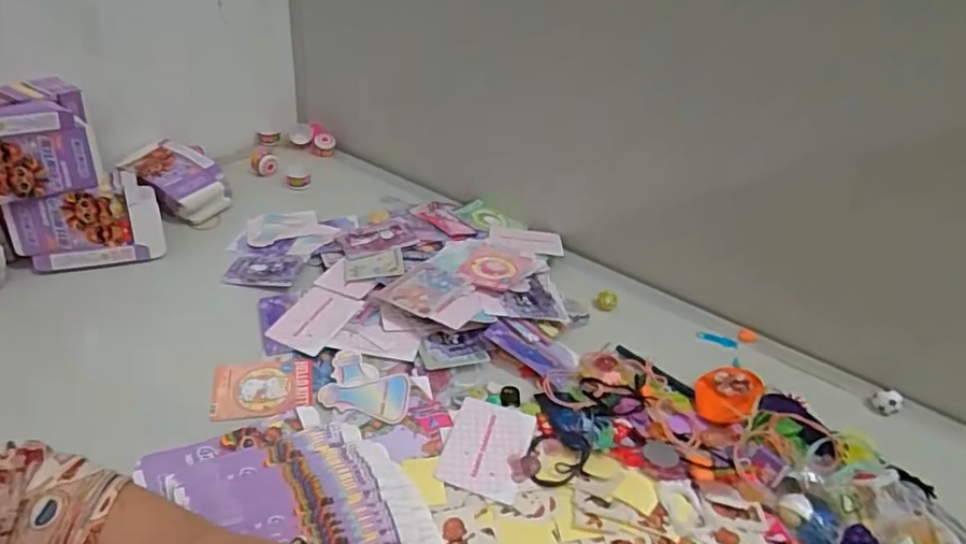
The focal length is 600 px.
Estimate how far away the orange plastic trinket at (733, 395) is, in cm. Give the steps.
Edges: (693, 391), (765, 391)
Real size ≈ 6.3 cm
Size in the image = 765 - 693 = 72 px
Distance from the camera = focal length × real size / size in the image = 600 × 6.3 / 72 = 52.5 cm
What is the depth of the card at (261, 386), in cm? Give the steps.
Edges: (211, 394), (312, 384)
Real size ≈ 9.2 cm
Size in the image = √((312 - 211)² + (394 - 384)²) = 101 px
Distance from the camera = focal length × real size / size in the image = 600 × 9.2 / 101 = 54.7 cm
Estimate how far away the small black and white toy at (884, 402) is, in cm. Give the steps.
Edges: (868, 401), (903, 401)
Real size ≈ 3.2 cm
Size in the image = 903 - 868 = 35 px
Distance from the camera = focal length × real size / size in the image = 600 × 3.2 / 35 = 54.9 cm
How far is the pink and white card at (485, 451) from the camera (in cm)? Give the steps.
Edges: (497, 405), (473, 493)
Real size ≈ 7.5 cm
Size in the image = √((497 - 473)² + (493 - 405)²) = 91 px
Distance from the camera = focal length × real size / size in the image = 600 × 7.5 / 91 = 49.5 cm
